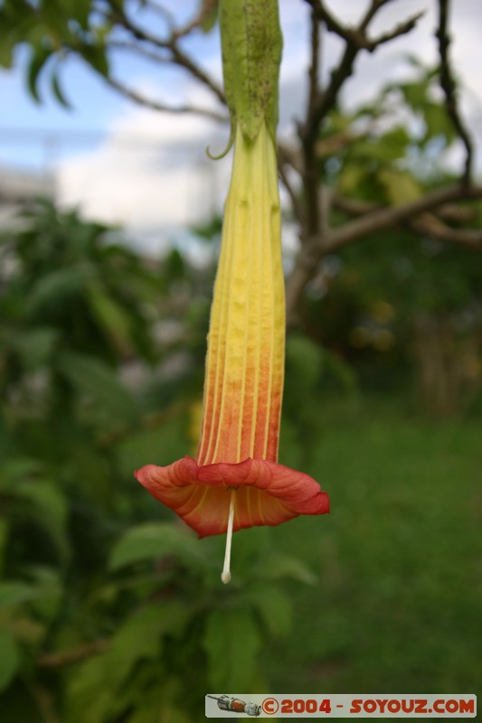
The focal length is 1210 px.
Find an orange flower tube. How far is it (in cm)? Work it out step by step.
Pixel: (241, 373)
Opposite edges: (226, 576), (262, 127)
Size in pixels = √((262 − 226)² + (576 − 127)²) = 450 px
Physical size ≈ 17.0 cm
Depth = focal length × physical size / size in pixels = 1210 × 17.0 / 450 = 45.7 cm
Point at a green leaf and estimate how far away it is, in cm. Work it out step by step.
Pixel: (154, 545)
Opposite edges: (112, 549), (196, 539)
Size in pixels = √((196 − 112)² + (549 − 539)²) = 85 px
Physical size ≈ 5.0 cm
Depth = focal length × physical size / size in pixels = 1210 × 5.0 / 85 = 71.2 cm
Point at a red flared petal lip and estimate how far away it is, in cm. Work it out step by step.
Pixel: (214, 489)
Opposite edges: (137, 478), (328, 500)
Size in pixels = √((328 − 137)² + (500 − 478)²) = 192 px
Physical size ≈ 6.8 cm
Depth = focal length × physical size / size in pixels = 1210 × 6.8 / 192 = 42.9 cm
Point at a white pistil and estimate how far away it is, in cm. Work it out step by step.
Pixel: (228, 542)
Opposite edges: (224, 584), (233, 489)
Size in pixels = √((233 − 224)² + (584 − 489)²) = 95 px
Physical size ≈ 3.4 cm
Depth = focal length × physical size / size in pixels = 1210 × 3.4 / 95 = 43.3 cm
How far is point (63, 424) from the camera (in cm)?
97.2
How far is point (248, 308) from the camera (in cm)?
46.1
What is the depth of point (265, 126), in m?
0.50
